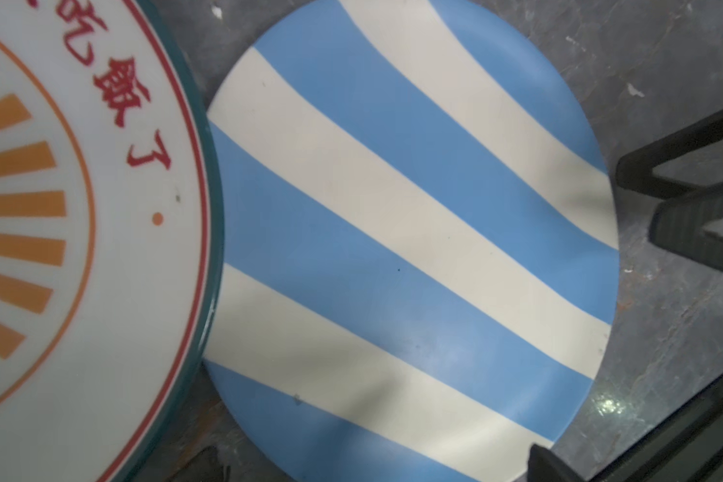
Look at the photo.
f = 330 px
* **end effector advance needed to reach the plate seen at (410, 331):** 56 mm
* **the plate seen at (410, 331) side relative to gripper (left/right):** right
